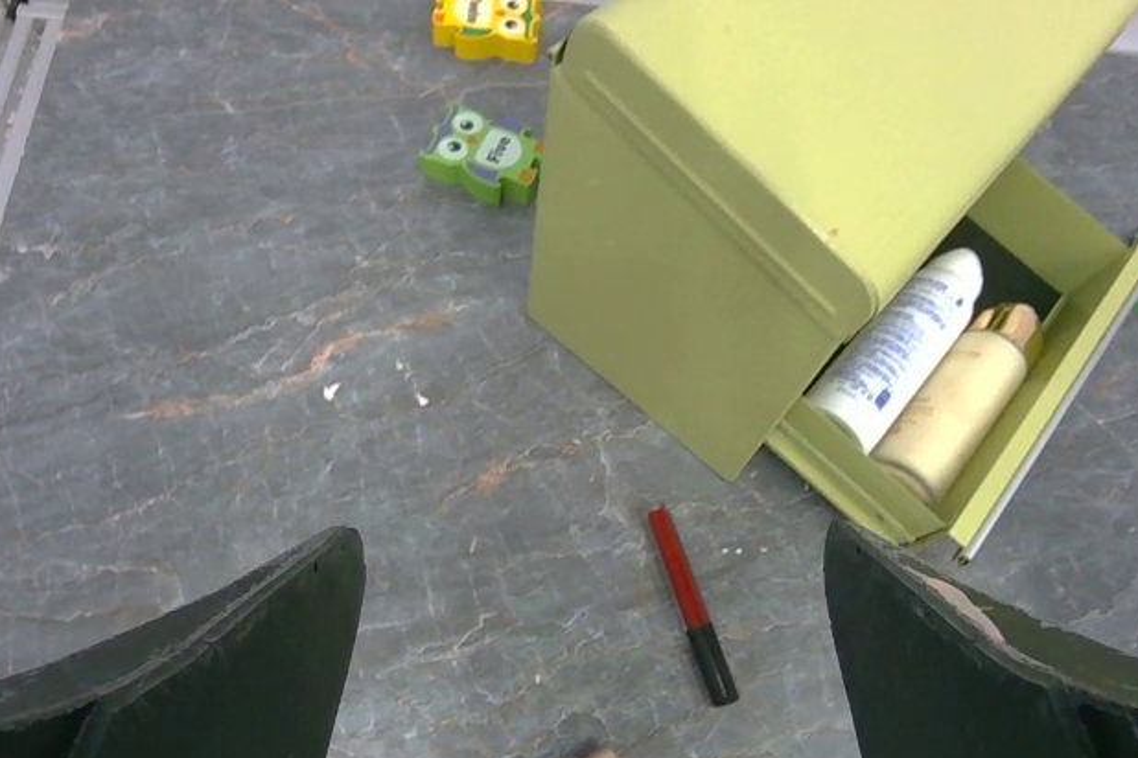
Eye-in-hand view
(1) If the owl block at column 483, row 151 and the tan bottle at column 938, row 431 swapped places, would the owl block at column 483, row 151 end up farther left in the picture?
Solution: no
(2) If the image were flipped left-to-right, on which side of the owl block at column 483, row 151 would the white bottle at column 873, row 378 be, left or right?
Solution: left
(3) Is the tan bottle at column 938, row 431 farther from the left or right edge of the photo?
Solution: left
